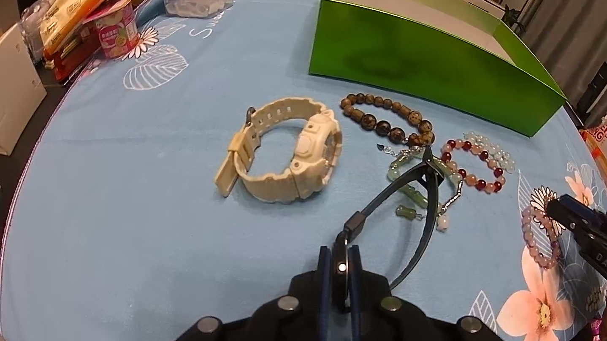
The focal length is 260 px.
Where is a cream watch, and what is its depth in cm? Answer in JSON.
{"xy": [317, 150], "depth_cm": 12.7}
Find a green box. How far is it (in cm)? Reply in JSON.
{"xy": [388, 31], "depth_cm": 17.1}
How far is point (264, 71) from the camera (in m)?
0.205
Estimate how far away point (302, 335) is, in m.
0.068
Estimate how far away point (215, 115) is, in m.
0.171
